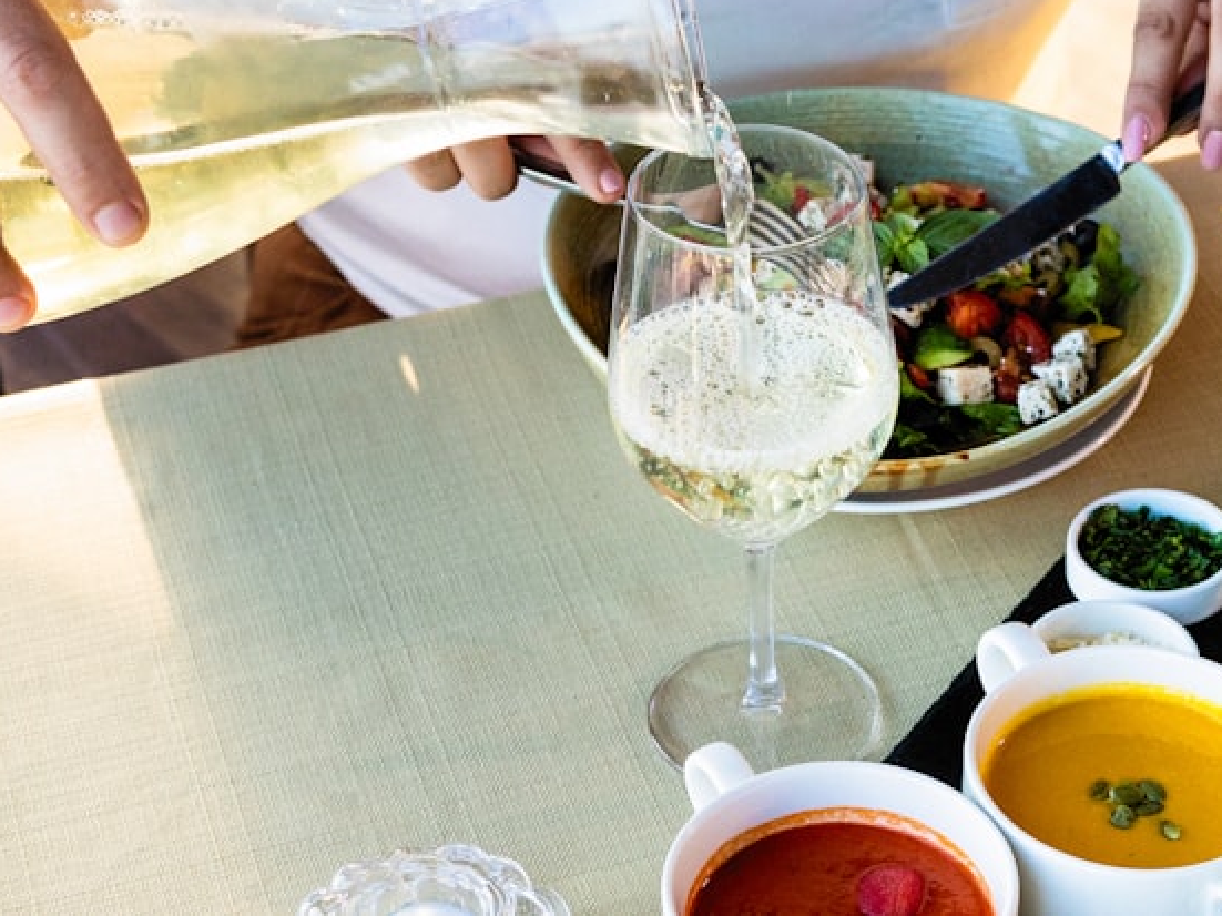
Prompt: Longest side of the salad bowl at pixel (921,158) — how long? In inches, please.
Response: About 9 in

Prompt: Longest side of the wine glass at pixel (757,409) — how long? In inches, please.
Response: About 7 in

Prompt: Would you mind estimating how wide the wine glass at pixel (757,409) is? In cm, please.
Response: About 8 cm

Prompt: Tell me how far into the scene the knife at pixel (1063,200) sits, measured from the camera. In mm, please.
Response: About 1127 mm

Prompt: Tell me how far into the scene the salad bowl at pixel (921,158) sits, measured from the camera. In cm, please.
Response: About 122 cm

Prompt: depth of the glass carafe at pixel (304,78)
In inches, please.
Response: About 38 in

